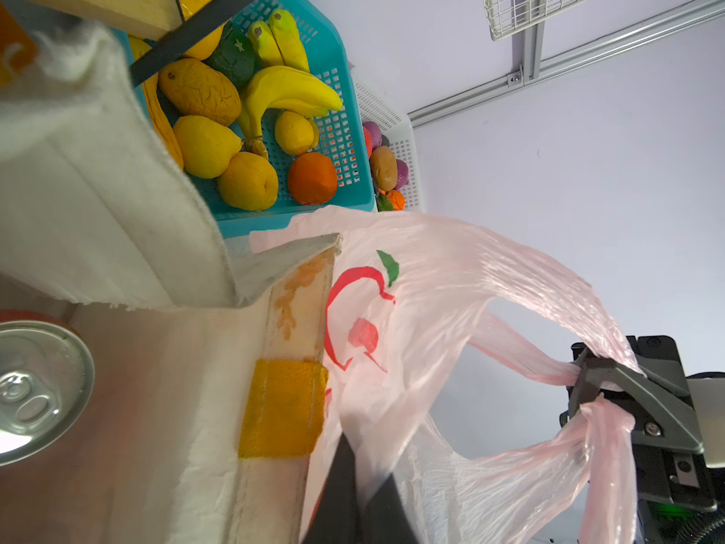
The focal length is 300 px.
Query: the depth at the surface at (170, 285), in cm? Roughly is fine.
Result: 11
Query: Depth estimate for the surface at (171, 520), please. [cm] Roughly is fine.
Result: 13
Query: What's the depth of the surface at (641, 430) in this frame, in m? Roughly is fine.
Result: 0.19
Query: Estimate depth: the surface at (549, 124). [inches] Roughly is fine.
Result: 27
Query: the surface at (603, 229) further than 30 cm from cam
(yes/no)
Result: yes
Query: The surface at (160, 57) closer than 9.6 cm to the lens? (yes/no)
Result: no
